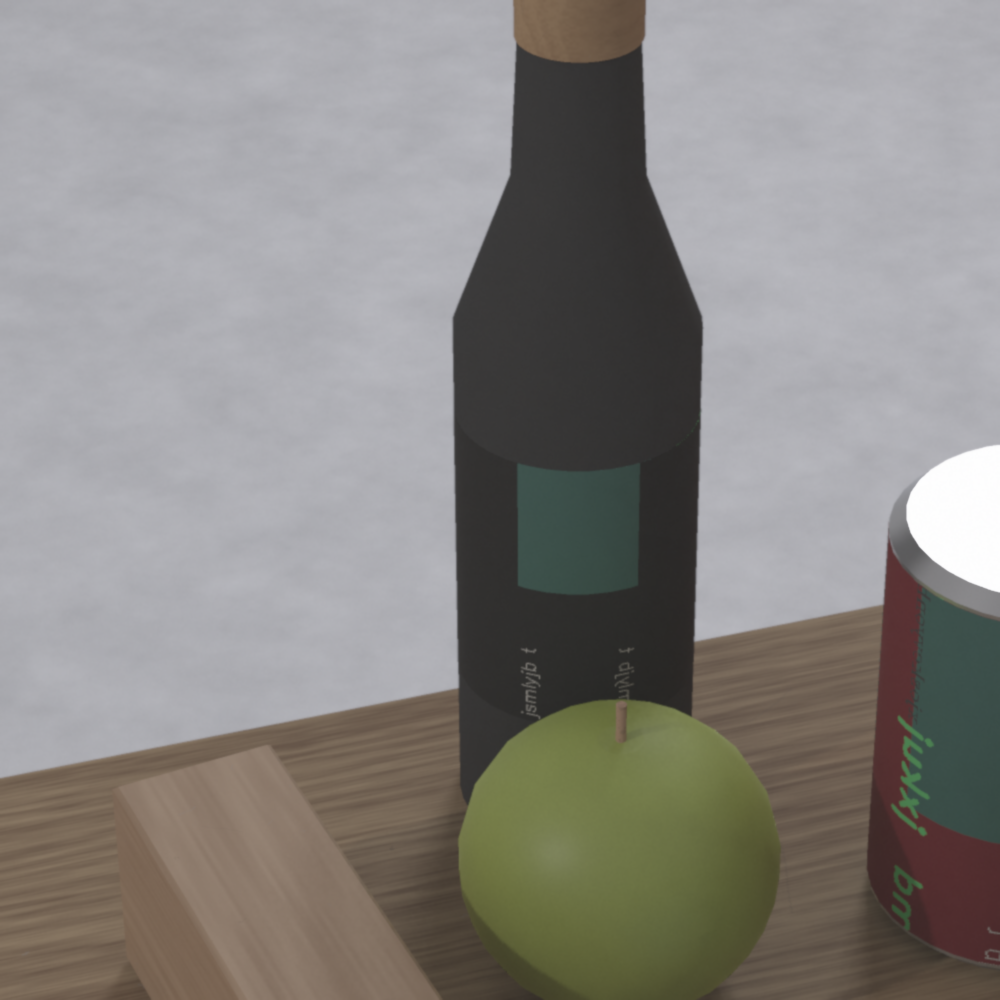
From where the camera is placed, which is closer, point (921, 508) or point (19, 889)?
point (921, 508)

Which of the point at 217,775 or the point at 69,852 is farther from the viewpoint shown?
the point at 69,852

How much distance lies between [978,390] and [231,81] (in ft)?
2.422

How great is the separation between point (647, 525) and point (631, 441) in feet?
0.084

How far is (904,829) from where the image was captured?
2.734 ft

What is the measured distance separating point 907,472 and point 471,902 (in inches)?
61.30

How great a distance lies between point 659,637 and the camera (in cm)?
85.3

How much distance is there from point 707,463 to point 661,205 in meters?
0.365

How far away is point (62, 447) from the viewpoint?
7.787ft

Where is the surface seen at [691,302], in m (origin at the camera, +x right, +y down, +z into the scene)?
(0.045, -0.047, 0.822)

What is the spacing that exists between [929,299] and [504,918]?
177.8 centimetres

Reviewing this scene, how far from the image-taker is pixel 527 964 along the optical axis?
80.2 centimetres

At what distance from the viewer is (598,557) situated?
831mm

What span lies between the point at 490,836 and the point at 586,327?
4.71 inches

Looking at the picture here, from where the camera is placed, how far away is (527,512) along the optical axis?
0.827 metres

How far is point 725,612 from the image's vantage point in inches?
86.80

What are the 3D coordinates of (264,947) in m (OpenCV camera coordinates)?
(-0.052, 0.099, 0.769)

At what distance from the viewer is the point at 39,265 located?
2585mm

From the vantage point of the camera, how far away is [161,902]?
0.800m

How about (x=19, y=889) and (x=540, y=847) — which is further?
(x=19, y=889)

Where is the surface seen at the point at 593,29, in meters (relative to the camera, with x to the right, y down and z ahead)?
(0.021, -0.104, 0.771)
